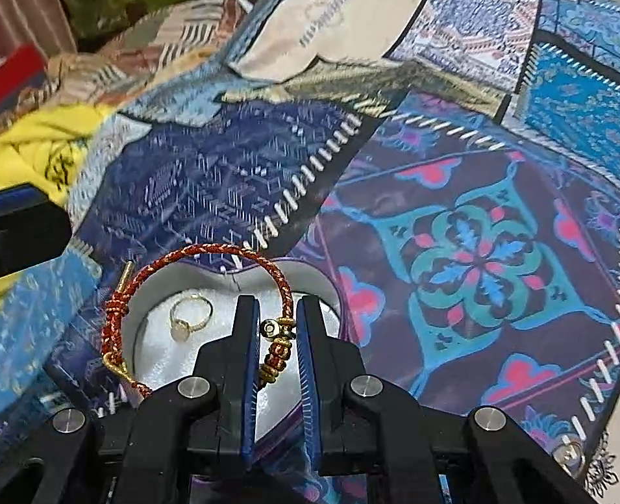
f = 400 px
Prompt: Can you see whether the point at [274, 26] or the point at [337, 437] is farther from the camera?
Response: The point at [274, 26], it's more distant.

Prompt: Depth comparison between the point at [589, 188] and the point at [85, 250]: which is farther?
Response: The point at [85, 250] sits farther back.

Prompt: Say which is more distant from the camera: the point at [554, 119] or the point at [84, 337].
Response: The point at [554, 119] is farther.

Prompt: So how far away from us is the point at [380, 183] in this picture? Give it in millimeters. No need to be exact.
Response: About 228 mm.

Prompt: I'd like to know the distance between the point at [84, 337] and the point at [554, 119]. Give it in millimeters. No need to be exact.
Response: Just about 434 mm.

